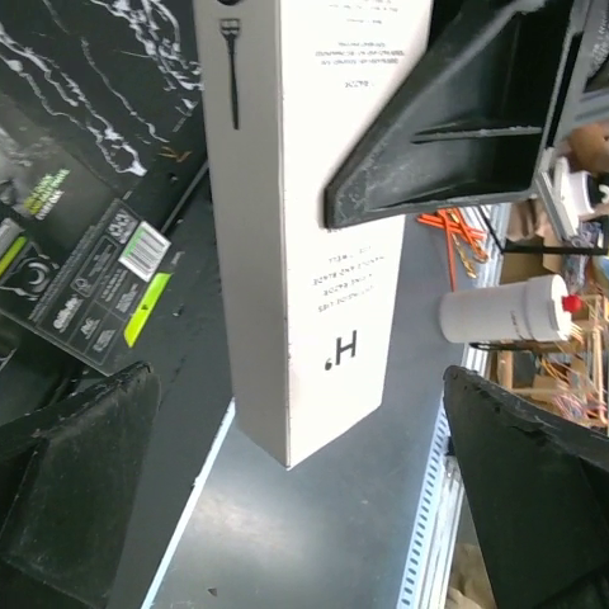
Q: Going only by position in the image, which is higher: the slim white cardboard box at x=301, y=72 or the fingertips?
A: The slim white cardboard box at x=301, y=72 is higher in the image.
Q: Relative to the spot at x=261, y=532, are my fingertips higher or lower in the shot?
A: The fingertips are higher in the shot.
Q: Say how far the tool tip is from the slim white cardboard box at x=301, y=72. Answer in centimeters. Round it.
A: My estimate: 8cm.
